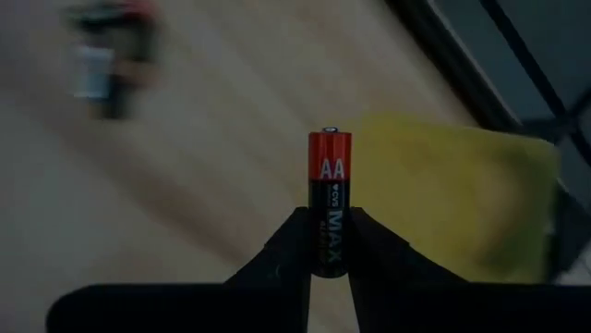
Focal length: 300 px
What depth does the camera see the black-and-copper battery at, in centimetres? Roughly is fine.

The black-and-copper battery lies at roughly 9 centimetres from the camera.

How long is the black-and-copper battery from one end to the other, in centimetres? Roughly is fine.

The span of the black-and-copper battery along its longest direction is 5 centimetres.

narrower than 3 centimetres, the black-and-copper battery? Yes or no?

Yes

